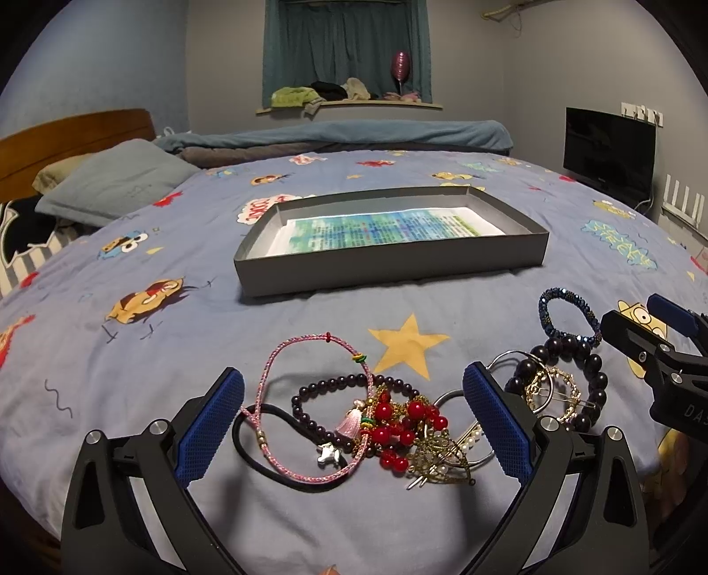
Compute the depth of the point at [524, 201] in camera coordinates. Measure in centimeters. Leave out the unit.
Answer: 42.9
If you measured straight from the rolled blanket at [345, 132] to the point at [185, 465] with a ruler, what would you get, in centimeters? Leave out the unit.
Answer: 128.9
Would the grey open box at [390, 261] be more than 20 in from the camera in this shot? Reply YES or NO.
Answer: NO
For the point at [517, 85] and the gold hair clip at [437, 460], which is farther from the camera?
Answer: point at [517, 85]
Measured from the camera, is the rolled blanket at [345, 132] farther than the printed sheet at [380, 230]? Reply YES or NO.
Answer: YES
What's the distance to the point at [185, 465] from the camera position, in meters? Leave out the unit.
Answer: 0.053
